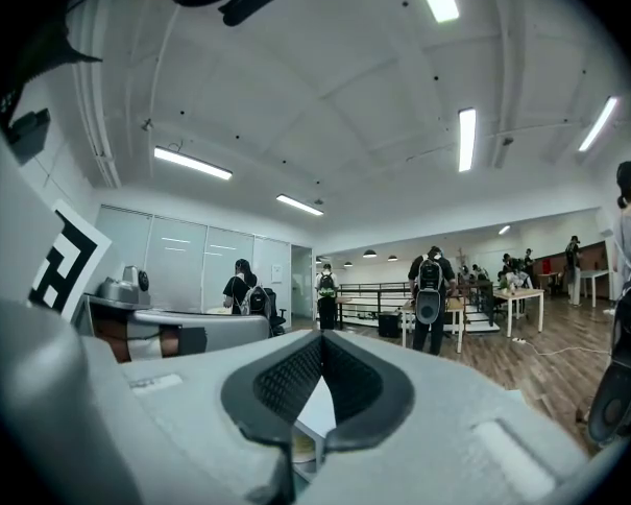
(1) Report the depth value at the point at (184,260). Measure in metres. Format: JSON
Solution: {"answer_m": 2.584}
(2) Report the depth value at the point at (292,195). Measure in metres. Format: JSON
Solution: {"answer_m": 4.260}
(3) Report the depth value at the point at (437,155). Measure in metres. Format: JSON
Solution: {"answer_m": 2.389}
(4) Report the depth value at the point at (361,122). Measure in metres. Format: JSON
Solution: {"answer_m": 2.130}
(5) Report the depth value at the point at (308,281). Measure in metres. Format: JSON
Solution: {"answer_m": 5.028}
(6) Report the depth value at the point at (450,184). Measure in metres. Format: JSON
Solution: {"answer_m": 2.733}
